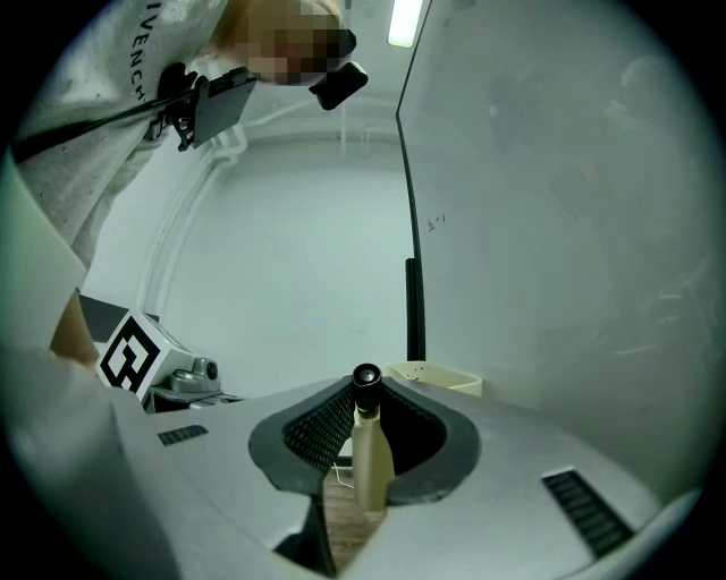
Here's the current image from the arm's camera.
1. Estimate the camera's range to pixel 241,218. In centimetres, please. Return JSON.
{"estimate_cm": 180.3}
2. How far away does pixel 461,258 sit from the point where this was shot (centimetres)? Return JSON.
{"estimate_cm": 17.2}
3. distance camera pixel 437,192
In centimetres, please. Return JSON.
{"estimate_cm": 22.5}
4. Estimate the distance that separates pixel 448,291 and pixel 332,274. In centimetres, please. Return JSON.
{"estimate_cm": 152.3}
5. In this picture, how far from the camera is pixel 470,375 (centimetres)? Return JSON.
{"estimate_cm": 13.8}
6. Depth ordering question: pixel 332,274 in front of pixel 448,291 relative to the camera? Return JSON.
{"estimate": false}
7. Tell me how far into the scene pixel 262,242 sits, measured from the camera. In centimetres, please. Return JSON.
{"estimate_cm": 172.1}
